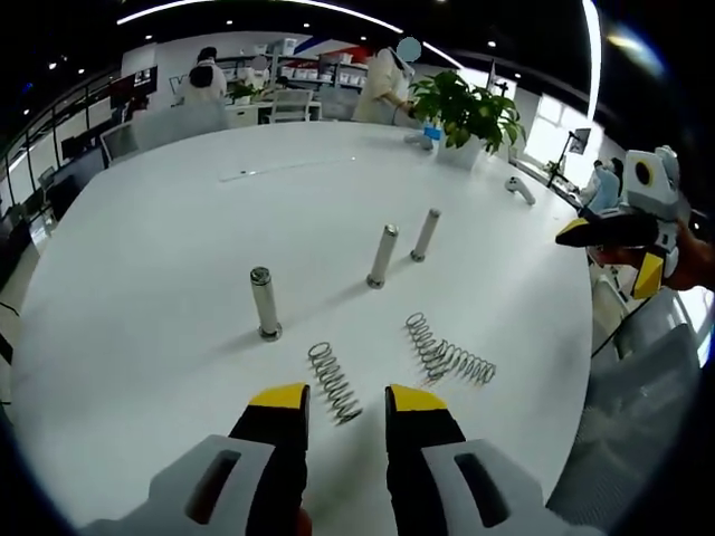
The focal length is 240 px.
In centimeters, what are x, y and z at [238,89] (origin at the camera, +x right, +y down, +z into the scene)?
(-157.9, -263.6, 223.5)

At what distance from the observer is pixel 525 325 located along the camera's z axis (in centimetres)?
20.1

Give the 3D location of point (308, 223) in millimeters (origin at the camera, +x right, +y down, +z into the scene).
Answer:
(-50, -63, 269)

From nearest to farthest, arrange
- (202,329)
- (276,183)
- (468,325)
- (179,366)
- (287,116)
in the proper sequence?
1. (179,366)
2. (202,329)
3. (468,325)
4. (276,183)
5. (287,116)

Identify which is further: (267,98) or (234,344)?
(267,98)

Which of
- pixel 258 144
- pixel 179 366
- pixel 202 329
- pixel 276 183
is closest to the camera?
pixel 179 366

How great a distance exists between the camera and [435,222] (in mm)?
215

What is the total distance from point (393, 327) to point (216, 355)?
0.135 m

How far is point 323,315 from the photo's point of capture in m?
0.180

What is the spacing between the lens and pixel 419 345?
17.1 cm

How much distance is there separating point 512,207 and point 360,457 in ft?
2.079

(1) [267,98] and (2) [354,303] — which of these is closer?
(2) [354,303]

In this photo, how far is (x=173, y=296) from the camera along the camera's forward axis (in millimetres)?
165

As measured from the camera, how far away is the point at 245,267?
20.4cm

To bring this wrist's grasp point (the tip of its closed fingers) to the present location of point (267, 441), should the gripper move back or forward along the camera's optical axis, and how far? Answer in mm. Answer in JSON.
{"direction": "back", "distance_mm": 59}

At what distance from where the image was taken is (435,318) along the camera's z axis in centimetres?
19.4

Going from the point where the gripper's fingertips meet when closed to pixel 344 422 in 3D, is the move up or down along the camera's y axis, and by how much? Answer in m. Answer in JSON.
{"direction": "down", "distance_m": 0.029}

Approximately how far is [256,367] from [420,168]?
57.7cm

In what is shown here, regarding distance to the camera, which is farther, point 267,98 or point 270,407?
point 267,98

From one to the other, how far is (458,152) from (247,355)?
786mm

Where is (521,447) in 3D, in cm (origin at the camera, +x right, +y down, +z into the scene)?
(13.0, 13.0, 10.9)

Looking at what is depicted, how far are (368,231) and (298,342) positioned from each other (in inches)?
6.35

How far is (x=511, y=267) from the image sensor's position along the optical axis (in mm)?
276

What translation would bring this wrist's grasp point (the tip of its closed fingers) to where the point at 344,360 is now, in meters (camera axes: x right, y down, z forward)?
(-0.008, -0.002, 0.040)

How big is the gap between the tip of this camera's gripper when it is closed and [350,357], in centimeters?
4.2

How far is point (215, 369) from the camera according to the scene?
13.2cm
